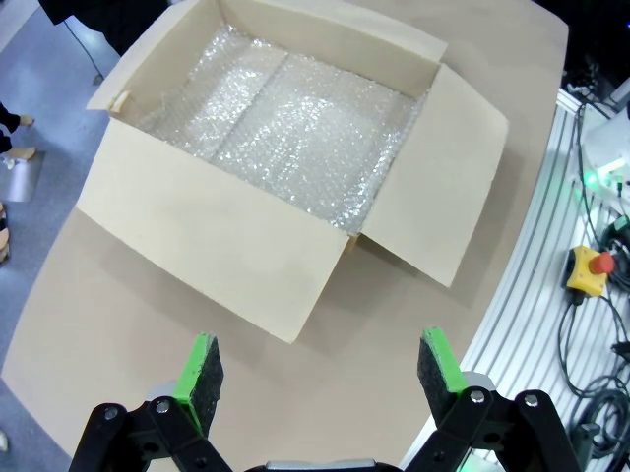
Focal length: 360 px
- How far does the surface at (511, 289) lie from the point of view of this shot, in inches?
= 22.7
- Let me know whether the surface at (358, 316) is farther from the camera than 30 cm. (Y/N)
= Y
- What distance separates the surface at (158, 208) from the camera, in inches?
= 14.8
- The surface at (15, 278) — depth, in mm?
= 1374
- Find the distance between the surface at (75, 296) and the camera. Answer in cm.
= 43.5
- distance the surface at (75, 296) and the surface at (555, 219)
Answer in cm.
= 86.3
